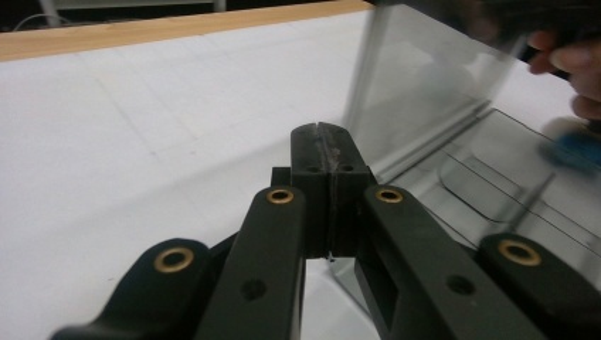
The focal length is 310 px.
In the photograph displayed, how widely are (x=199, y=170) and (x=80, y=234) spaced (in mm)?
72

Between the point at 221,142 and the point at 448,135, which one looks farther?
the point at 221,142

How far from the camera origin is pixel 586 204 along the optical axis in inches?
9.66

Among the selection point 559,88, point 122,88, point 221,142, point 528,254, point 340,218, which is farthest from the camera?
point 559,88

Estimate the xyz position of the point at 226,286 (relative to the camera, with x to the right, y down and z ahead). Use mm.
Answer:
(-12, 20, 52)

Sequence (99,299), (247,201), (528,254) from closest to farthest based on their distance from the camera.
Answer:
(528,254), (99,299), (247,201)

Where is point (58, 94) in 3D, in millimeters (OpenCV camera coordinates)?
(-179, -56, 227)

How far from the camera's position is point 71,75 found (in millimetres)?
245

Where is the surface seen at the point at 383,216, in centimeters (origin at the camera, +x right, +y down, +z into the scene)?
(1.9, 1.1, 7.0)

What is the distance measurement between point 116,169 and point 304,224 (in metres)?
0.164

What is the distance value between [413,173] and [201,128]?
0.164 meters

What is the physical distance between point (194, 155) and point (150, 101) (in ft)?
0.234

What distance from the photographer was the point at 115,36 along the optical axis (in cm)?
32.8

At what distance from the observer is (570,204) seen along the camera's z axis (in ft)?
0.793

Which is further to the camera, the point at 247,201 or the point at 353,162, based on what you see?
the point at 247,201

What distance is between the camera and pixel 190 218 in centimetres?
17.3

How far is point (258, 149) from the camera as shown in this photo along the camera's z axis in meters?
0.223

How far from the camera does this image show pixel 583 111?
232mm

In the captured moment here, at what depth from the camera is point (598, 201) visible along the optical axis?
25.0 cm

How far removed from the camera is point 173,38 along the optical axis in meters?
0.319

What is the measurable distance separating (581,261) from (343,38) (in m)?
0.340

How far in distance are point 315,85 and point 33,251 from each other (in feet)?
0.807
